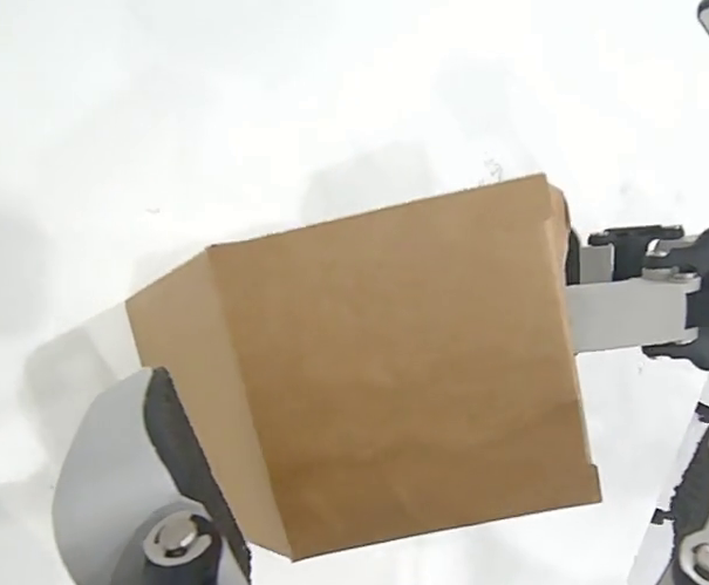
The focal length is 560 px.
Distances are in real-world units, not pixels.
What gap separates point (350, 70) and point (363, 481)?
20.6 centimetres

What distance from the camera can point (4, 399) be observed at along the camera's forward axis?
0.18 m

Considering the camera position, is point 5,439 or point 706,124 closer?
point 5,439

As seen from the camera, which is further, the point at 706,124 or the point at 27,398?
the point at 706,124

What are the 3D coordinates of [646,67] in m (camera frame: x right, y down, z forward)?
(0.232, -0.182, 0.454)

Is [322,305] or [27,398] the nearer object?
[322,305]

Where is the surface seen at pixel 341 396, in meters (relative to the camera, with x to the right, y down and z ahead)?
(-0.003, 0.025, 0.136)

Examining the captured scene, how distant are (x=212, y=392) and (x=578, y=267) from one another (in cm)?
15.0

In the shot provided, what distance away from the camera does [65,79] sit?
0.690ft

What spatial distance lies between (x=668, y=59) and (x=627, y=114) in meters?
0.10

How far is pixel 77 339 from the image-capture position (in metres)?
0.20

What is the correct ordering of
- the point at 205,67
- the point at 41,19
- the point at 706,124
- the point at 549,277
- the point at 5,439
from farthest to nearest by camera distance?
the point at 706,124 → the point at 205,67 → the point at 41,19 → the point at 5,439 → the point at 549,277

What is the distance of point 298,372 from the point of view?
0.14m

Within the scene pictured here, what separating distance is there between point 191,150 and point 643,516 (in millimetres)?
377

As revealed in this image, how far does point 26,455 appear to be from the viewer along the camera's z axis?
180 mm

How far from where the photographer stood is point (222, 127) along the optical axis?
23.9 cm

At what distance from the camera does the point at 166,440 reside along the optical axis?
0.09 metres

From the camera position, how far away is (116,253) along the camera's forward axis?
0.21m

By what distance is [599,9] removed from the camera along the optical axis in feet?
1.39

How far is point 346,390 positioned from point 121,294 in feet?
0.35

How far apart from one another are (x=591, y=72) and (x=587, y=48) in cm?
1.6

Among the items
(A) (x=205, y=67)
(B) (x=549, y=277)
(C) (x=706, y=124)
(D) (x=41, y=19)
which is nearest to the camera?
(B) (x=549, y=277)

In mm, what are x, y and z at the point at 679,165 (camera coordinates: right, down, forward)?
(278, -113, 472)
